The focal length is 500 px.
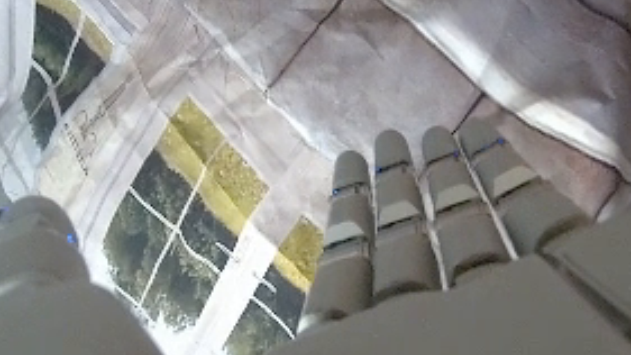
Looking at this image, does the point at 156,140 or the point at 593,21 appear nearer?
the point at 593,21

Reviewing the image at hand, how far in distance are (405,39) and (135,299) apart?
1.441 feet

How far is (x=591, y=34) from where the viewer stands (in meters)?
0.457

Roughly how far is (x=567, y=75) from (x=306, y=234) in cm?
29.3

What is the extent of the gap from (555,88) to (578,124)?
0.128 ft

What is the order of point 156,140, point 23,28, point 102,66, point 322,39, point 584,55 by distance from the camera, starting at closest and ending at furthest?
1. point 584,55
2. point 322,39
3. point 156,140
4. point 102,66
5. point 23,28

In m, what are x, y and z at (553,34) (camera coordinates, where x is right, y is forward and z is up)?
(0.234, 0.472, 0.128)

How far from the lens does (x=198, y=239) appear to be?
0.579 metres

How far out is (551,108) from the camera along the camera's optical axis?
1.512 feet

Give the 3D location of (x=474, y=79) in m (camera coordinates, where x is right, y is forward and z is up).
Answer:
(0.160, 0.487, 0.089)

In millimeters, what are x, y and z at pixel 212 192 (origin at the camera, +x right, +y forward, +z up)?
(-109, 556, -15)

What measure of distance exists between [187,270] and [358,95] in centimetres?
27.7

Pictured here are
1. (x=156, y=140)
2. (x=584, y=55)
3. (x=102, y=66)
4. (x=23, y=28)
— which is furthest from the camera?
(x=23, y=28)

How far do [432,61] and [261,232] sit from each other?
0.235 m

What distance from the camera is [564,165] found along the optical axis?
0.455 m

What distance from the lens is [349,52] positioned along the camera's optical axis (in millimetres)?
502

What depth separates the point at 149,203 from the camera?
1.980 feet

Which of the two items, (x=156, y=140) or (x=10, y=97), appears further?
(x=10, y=97)

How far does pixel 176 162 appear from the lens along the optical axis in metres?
0.581

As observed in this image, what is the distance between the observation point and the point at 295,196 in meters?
0.521

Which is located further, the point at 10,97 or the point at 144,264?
the point at 10,97

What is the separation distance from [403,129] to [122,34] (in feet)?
1.363

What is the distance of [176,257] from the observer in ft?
1.976
